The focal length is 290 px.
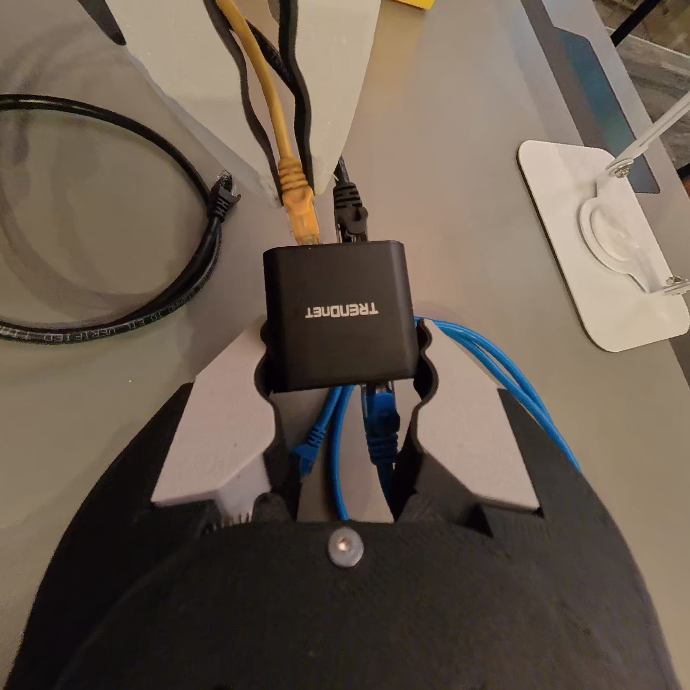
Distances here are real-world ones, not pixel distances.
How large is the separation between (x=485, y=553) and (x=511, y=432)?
3.5 cm

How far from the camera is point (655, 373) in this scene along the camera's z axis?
280 mm

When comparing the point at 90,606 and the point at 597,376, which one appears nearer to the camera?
the point at 90,606

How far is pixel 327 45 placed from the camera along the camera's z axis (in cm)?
8.0

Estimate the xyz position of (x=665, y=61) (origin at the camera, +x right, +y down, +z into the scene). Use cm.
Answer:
(261.6, -230.7, 240.4)

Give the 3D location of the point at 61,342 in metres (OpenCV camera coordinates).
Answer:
(-0.133, -0.001, 0.137)

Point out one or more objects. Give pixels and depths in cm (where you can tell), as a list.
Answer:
- orange ethernet cord (297, 207)
- blue plug (378, 423): 10.2 cm
- small black switch (336, 283): 10.4 cm
- coiled black cable (176, 298)
- clear bracket (555, 222)
- black cord plug (350, 211)

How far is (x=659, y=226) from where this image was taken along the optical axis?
0.351 metres

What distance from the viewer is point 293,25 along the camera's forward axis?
2.96 inches

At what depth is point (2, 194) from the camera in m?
0.148

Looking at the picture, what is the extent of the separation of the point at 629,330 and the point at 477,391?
0.980 feet

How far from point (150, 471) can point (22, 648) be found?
2.8 centimetres

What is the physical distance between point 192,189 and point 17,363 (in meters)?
0.127

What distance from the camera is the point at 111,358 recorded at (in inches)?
5.77

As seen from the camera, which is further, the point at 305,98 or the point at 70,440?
the point at 70,440

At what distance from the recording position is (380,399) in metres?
0.101

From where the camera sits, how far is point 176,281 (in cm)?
15.8

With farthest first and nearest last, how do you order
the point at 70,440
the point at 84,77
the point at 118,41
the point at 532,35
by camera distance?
the point at 532,35, the point at 84,77, the point at 70,440, the point at 118,41
